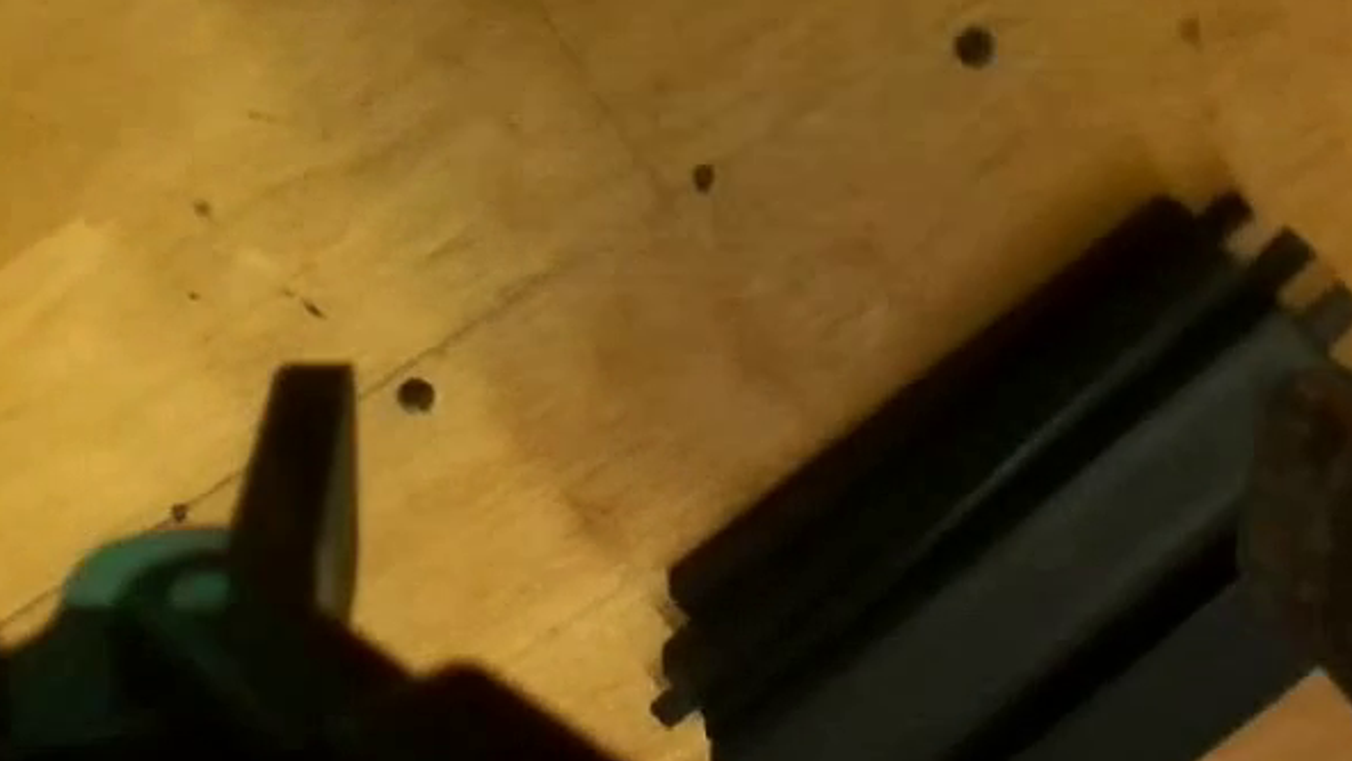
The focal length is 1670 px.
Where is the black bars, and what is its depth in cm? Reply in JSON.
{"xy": [964, 572], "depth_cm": 40.5}
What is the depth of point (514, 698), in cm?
9.5
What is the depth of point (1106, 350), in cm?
38.7
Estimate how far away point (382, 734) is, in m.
0.091
